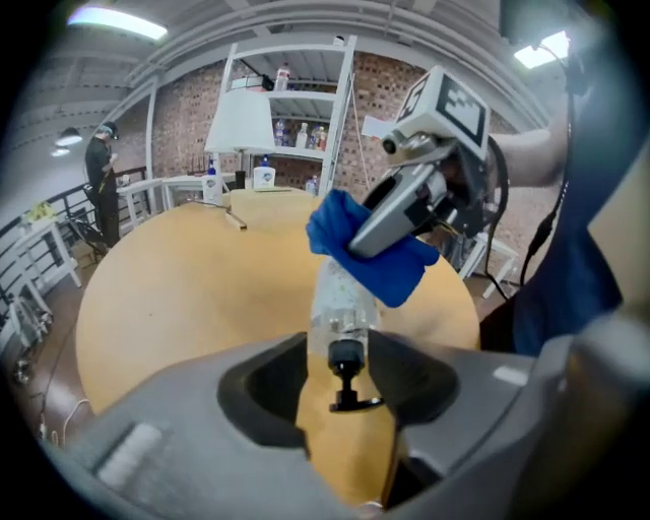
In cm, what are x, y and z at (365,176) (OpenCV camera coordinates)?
(34.5, -84.7, 147.3)

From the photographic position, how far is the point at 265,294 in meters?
0.198

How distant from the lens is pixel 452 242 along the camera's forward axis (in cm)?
149.9

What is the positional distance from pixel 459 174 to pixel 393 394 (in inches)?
6.63

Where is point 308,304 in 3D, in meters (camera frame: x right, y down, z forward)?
(-0.032, 0.064, 0.200)

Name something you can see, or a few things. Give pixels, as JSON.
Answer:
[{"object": "soap dispenser", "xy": [343, 298]}]

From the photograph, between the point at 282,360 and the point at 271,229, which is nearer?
the point at 282,360

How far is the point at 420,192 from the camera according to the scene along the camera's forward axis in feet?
0.344

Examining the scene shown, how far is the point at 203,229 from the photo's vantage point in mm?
311

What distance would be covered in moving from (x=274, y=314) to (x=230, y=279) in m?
0.095

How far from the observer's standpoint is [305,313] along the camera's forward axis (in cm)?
18.5

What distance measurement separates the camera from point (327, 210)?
0.128 metres

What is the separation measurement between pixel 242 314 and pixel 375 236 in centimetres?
17.2

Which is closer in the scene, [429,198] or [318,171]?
[429,198]

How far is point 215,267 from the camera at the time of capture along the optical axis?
0.713 ft

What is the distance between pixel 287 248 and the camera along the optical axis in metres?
0.309

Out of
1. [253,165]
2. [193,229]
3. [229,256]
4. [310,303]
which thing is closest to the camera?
[310,303]

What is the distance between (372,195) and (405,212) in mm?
64
